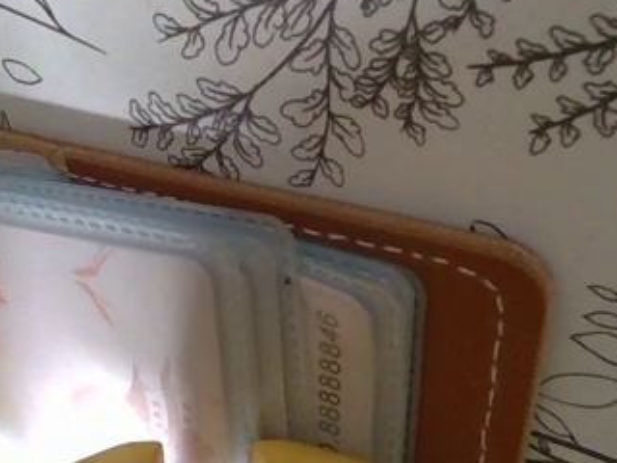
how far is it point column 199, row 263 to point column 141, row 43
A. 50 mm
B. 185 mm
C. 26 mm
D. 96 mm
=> C
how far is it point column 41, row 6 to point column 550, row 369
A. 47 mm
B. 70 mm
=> B
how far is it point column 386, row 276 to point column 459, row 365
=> 13 mm
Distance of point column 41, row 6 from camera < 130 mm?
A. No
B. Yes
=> B
